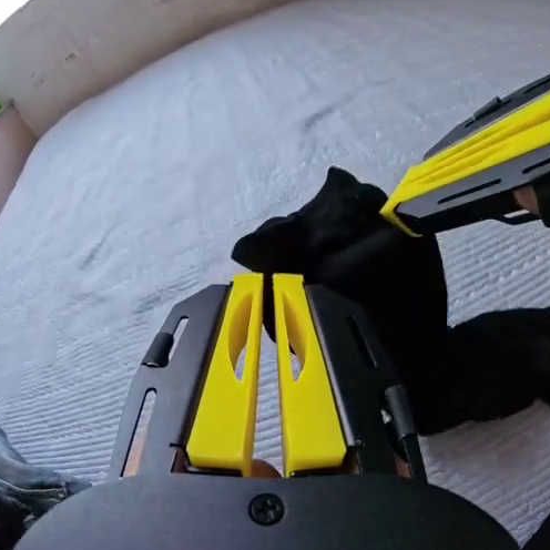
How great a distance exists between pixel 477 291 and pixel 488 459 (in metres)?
0.17

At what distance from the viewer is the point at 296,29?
0.90m

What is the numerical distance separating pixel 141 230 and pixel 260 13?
1.40 meters

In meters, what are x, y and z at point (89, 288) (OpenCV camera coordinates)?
(-0.334, 0.028, 0.504)

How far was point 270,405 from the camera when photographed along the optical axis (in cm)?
30.1

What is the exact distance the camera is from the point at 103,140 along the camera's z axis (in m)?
0.89

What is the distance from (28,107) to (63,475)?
1918mm

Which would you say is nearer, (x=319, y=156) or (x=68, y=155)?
(x=319, y=156)

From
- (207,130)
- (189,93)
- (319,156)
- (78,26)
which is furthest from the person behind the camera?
(78,26)

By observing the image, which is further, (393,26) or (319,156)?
(393,26)

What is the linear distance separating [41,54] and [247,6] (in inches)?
45.30

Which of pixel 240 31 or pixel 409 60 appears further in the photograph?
pixel 240 31

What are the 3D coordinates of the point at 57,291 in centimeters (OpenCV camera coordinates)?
(-43.6, 3.6, 53.7)

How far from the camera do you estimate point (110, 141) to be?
856 mm

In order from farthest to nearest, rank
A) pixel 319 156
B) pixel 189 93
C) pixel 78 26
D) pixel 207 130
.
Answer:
1. pixel 78 26
2. pixel 189 93
3. pixel 207 130
4. pixel 319 156

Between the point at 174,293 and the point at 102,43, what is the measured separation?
1.62 m

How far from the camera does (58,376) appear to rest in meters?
0.42

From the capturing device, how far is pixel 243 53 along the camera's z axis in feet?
2.97

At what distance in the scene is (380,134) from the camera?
1.545ft

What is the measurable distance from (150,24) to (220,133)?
1220 millimetres

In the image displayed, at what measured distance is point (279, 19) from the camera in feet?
3.43

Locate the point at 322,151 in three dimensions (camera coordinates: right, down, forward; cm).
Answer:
(7.9, -20.6, 49.3)

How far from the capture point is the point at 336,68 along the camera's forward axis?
2.119 ft
